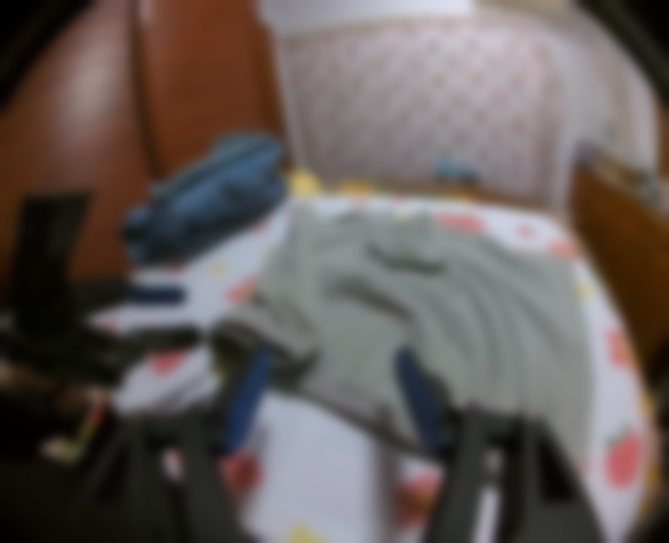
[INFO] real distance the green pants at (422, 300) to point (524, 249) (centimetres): 18.6
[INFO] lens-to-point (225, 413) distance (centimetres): 7.3
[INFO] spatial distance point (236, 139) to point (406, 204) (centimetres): 32.9
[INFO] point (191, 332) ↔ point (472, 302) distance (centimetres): 21.9
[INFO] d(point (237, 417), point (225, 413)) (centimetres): 0.5
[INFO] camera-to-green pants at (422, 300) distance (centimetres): 20.8
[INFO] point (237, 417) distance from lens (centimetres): 7.5
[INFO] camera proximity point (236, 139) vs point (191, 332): point (191, 332)
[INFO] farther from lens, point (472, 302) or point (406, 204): point (406, 204)
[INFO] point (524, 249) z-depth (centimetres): 26.3
